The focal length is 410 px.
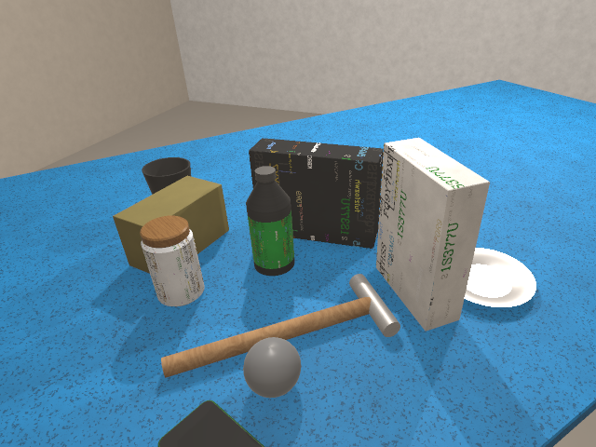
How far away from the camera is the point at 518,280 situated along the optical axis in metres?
0.620

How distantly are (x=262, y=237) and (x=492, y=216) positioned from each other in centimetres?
47.1

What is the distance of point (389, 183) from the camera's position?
572 mm

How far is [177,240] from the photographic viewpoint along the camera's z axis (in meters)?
0.576

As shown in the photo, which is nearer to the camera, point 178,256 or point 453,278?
point 453,278

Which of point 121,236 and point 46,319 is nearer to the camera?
point 46,319

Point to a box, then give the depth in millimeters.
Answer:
[180, 202], 700 millimeters

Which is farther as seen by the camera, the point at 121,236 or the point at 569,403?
the point at 121,236

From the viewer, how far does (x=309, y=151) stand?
0.686m

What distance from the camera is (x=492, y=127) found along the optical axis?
1224mm

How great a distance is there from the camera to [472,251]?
0.505 m

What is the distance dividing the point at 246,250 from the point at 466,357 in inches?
15.90

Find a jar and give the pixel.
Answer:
(172,260)

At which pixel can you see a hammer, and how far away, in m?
[289,330], 0.550 m

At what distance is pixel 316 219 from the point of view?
730 millimetres

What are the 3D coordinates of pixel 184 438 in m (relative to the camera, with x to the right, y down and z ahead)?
(-0.119, 0.227, 0.450)

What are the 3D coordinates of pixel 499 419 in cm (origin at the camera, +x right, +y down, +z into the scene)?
(22.5, 22.0, 44.4)

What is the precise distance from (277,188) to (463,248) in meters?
0.280

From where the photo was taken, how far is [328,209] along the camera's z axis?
2.337 ft

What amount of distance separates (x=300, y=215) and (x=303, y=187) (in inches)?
2.25
